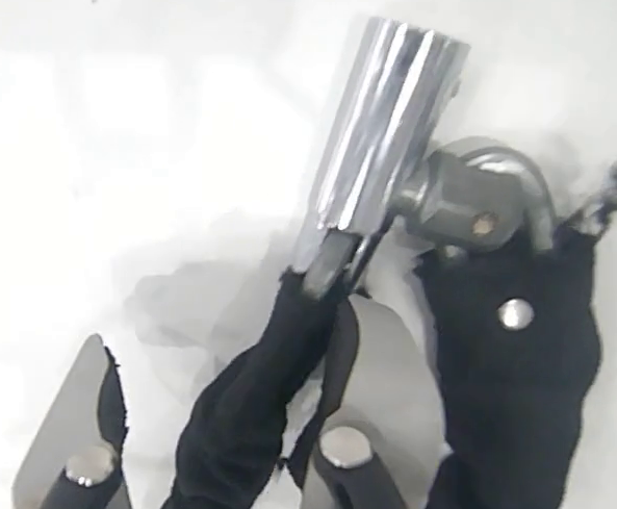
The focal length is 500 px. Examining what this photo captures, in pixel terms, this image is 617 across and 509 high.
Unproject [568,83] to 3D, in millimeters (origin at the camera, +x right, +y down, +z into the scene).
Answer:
(45, -29, 100)

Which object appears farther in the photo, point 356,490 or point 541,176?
point 541,176

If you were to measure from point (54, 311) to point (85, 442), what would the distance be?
0.057m

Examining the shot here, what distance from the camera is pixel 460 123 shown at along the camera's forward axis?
0.337 feet

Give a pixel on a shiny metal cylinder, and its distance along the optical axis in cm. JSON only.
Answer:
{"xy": [386, 123], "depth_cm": 8.9}

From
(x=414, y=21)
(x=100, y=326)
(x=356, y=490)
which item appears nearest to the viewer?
(x=356, y=490)

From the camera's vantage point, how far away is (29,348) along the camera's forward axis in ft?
0.428

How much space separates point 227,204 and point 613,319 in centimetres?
8.6

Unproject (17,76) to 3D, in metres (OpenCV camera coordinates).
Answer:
(-0.062, -0.039, 0.105)

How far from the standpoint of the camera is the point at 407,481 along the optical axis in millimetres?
85

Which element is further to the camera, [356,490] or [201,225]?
[201,225]

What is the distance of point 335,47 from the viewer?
0.329 ft

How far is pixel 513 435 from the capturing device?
10.2 centimetres

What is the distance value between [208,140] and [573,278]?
75 millimetres

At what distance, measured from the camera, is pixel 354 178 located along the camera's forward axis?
0.296 ft

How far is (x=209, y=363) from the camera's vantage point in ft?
0.414

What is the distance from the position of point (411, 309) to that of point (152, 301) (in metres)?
0.062

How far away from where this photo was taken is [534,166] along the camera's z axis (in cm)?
9.9
